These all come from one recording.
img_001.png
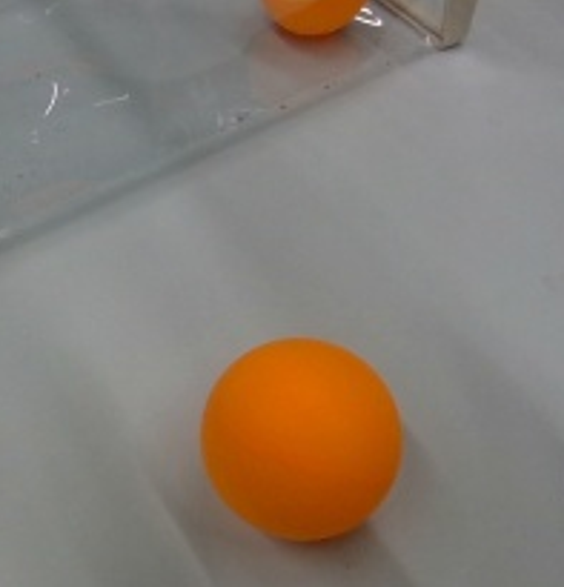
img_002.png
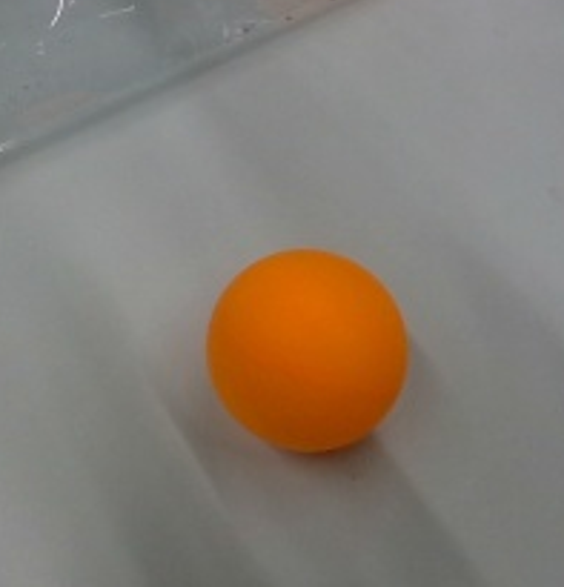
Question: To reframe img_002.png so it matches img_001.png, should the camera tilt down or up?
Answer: Up

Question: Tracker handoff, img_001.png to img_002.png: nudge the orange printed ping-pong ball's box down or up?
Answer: Up

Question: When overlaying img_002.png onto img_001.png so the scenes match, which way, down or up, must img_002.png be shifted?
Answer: Down

